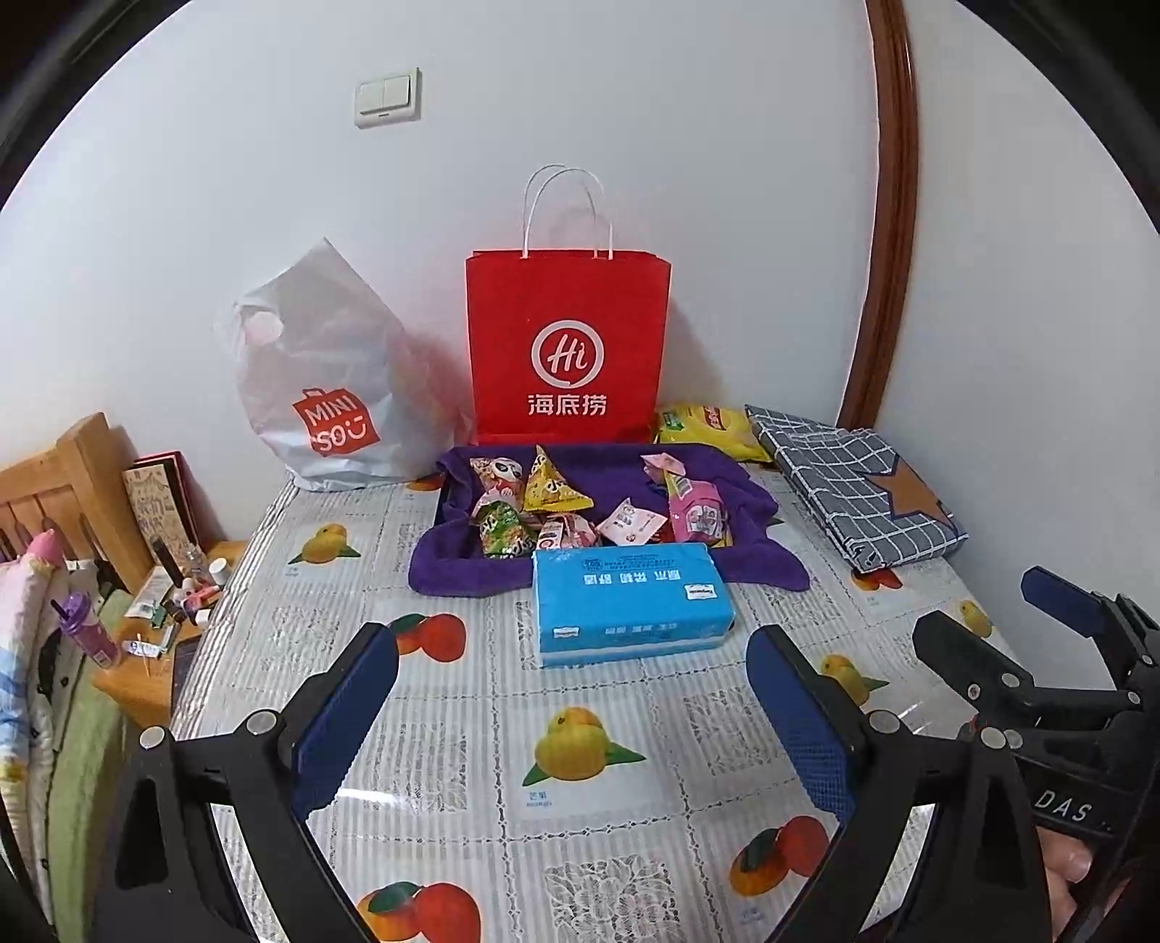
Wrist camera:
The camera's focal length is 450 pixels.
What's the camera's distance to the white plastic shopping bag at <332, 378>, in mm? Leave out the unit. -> 413
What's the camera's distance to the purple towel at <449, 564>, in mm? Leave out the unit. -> 385
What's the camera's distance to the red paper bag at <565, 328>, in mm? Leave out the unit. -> 478
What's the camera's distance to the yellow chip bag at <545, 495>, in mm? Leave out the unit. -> 439
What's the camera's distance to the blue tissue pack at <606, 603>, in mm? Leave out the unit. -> 328
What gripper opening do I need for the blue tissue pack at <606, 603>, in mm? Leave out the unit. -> 91
